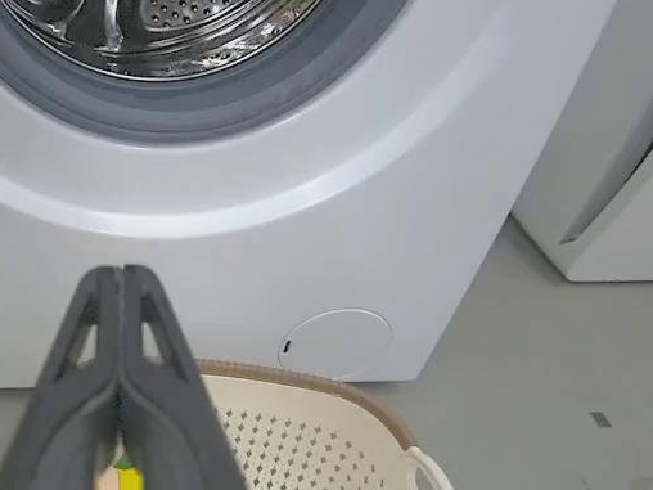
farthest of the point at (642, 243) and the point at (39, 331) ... point at (642, 243)
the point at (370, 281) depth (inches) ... 24
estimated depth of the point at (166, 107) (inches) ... 19
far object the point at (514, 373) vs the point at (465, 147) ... point at (514, 373)
